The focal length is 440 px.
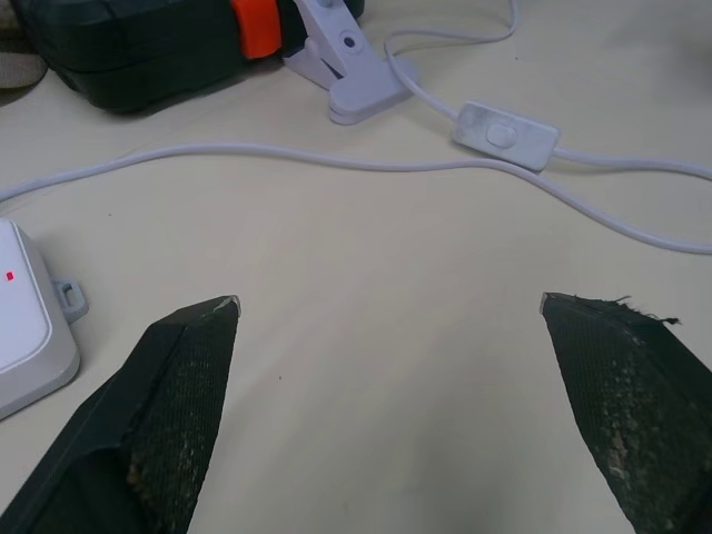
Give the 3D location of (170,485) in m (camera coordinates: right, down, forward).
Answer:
(-0.028, 0.033, 0.065)

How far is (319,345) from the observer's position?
18.5 centimetres

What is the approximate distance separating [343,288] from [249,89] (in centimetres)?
19.3

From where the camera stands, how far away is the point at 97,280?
0.211m

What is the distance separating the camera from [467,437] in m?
0.147

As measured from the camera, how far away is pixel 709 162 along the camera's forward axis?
0.251 meters

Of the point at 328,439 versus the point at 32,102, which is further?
the point at 32,102

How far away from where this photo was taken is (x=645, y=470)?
6.7 cm

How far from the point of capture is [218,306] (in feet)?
0.298

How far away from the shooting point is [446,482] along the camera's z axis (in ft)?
0.467

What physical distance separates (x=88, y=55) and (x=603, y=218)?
0.982ft

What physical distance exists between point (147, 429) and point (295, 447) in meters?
0.107

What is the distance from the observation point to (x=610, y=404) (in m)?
0.076

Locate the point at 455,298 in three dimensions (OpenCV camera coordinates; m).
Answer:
(0.044, 0.013, 0.195)

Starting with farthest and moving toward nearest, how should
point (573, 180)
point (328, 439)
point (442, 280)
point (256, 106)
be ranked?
point (256, 106) → point (573, 180) → point (442, 280) → point (328, 439)

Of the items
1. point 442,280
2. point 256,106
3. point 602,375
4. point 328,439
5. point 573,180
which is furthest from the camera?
point 256,106

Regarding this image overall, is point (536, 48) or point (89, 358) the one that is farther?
point (536, 48)

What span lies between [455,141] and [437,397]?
0.554 ft

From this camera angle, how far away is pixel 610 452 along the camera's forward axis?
7.6 centimetres

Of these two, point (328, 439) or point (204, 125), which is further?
point (204, 125)

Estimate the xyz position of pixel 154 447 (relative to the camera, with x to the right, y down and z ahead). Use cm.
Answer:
(-2.9, 2.5, 6.1)

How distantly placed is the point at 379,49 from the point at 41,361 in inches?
12.27

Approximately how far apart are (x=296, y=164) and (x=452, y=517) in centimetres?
20.0
